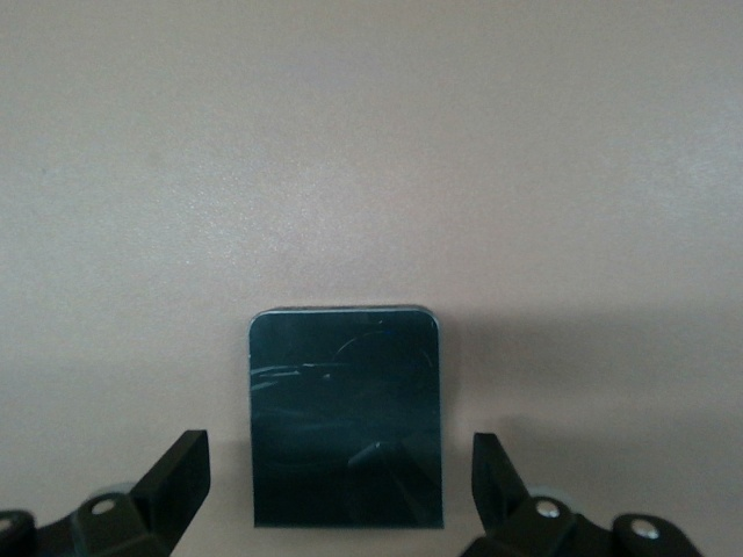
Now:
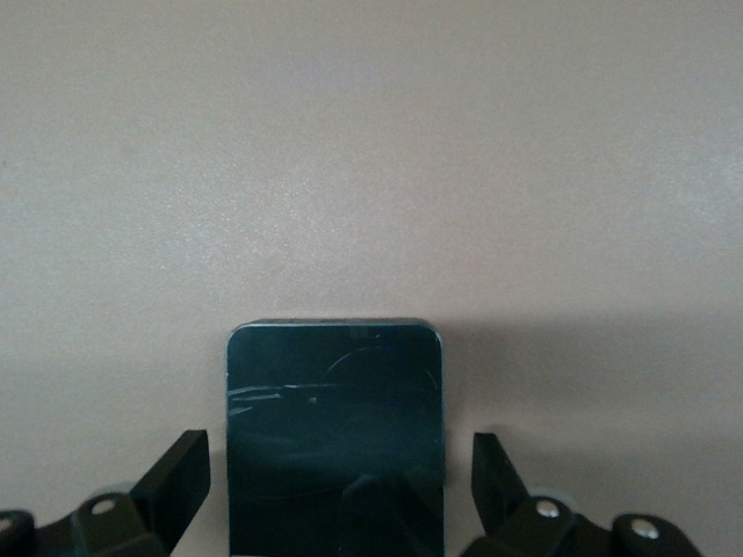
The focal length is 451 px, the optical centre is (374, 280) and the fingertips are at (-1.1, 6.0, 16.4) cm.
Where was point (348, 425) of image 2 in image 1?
[355, 399]
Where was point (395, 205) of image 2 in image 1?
[395, 204]
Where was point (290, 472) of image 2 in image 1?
[307, 442]
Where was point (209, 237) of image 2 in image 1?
[229, 234]
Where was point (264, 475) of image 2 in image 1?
[284, 445]
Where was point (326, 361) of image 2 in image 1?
[337, 343]
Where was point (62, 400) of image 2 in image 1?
[99, 383]
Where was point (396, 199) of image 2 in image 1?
[396, 198]
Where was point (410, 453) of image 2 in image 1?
[409, 422]
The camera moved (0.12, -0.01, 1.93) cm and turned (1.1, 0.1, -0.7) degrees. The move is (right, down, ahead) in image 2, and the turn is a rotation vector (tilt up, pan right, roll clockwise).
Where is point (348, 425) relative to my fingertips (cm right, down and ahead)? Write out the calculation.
Match in image 1: (355, 399)
Lens distortion: small
Without the rotation = (355, 399) rotated by (-1.1, -0.1, 0.7) degrees = (353, 408)
Parallax in y = 408 - 425 = -17 px
Pixels from centre = 408 - 280 = 128 px
Depth = (focal length * move down - pixels from centre * move ahead) / parallax = (451 * (-0.01) - 128 * 1.93) / (-17) = (-4.51 - 247.04) / (-17) = -251.55 / (-17) = 14.8 cm
Right of the camera = (x - centre x) * depth / focal length = (348 - 374) * 14.8 / 451 = -0.9 cm
Down from the camera = (y - centre y) * depth / focal length = (425 - 280) * 14.8 / 451 = 4.8 cm
From the fingertips = (right, down, depth) - fingertips = (-0.9, 4.8, 14.8) - (-1.1, 6.0, 16.4) = (0.2, -1.2, -1.6) cm
Between the fingers? maybe
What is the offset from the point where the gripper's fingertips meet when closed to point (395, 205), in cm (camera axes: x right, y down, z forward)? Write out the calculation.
Match in image 1: (395, 204)
Lens distortion: small
Without the rotation = (395, 204) rotated by (-1.1, -0.1, 0.7) degrees = (395, 213)
Parallax in y = 213 - 205 = 8 px, too small to triangulate
Depth by eye ~ 16.3 cm
Right of the camera = (x - centre x) * depth / focal length = (395 - 374) * 16.3 / 451 = 0.8 cm
Down from the camera = (y - centre y) * depth / focal length = (205 - 280) * 16.3 / 451 = -2.7 cm
From the fingertips = (right, down, depth) - fingertips = (0.8, -2.7, 16.3) - (-1.1, 6.0, 16.4) = (1.9, -8.7, -0.1) cm
Between the fingers? no
